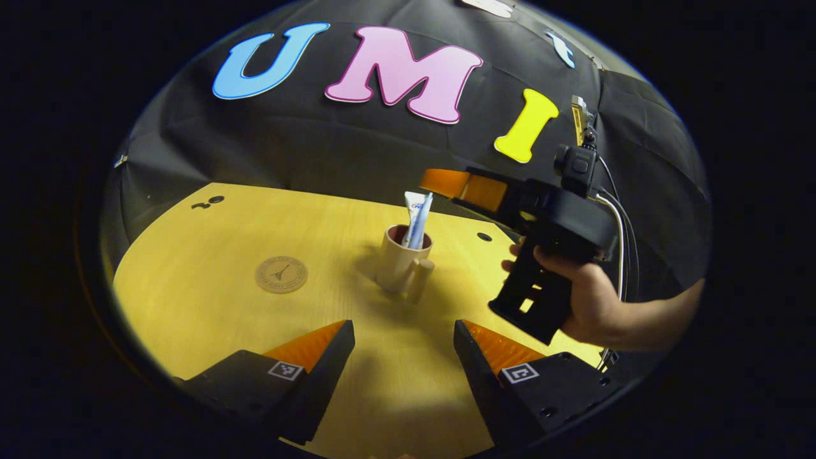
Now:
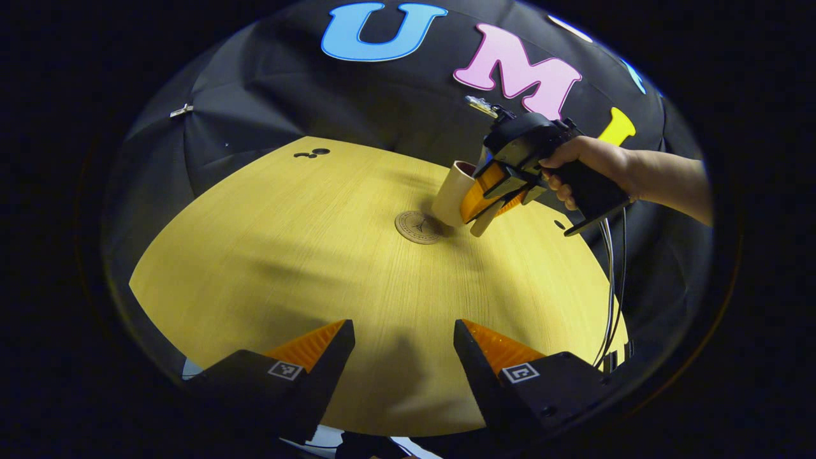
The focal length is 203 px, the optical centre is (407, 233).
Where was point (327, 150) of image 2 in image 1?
[222, 197]
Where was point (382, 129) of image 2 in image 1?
[269, 167]
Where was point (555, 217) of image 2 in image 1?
[479, 228]
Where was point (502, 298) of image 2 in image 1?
[373, 352]
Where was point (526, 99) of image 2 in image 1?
[412, 102]
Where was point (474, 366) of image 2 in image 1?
on the gripper
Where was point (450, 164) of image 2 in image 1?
[343, 193]
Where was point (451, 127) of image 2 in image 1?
[333, 152]
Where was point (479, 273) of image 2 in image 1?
hidden
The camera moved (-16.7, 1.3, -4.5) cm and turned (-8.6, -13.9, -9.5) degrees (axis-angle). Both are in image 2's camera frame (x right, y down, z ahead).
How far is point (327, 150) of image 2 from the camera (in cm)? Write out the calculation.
Match in image 1: (222, 197)
Lens distortion: too large to triangulate
Estimated depth ≈ 54.3 cm
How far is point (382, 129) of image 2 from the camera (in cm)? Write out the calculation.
Match in image 1: (269, 167)
Lens distortion: too large to triangulate
Estimated depth ≈ 57.2 cm
